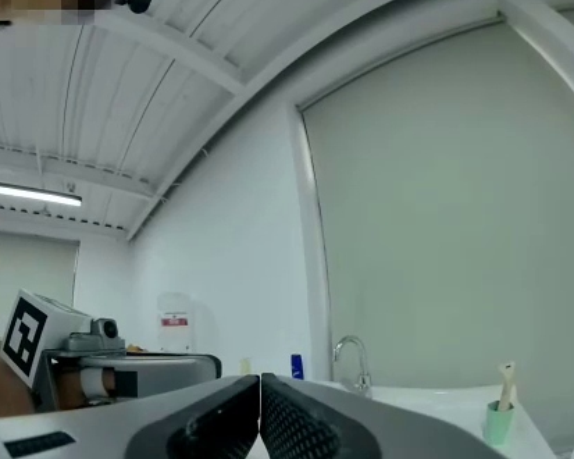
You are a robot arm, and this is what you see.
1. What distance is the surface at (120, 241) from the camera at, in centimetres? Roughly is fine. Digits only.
345
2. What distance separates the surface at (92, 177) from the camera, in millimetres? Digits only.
1973
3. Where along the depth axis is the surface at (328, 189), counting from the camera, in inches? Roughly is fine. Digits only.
48
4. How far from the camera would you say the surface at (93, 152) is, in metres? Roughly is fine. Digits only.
1.80
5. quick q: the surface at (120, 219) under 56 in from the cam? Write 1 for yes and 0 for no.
0
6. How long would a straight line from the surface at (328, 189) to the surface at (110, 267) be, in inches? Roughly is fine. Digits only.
162
